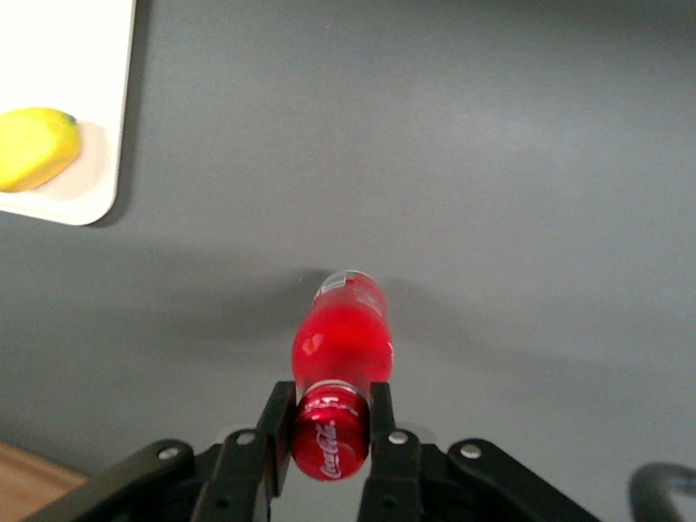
**Question:** Guess how far the tray at 65,65 is from the lens.
a) 34 cm
b) 71 cm
**Answer:** a) 34 cm

**Question:** Depth estimate for pixel 185,67, please.
a) 34 cm
b) 95 cm
c) 57 cm
d) 20 cm
**Answer:** a) 34 cm

**Question:** Tell me which of the bottle at 342,332 and pixel 278,53 sits nearer to the lens.
a) the bottle at 342,332
b) pixel 278,53
**Answer:** a) the bottle at 342,332

**Question:** How far is pixel 278,127 from me, looking through this camera?
a) 69 cm
b) 35 cm
**Answer:** b) 35 cm

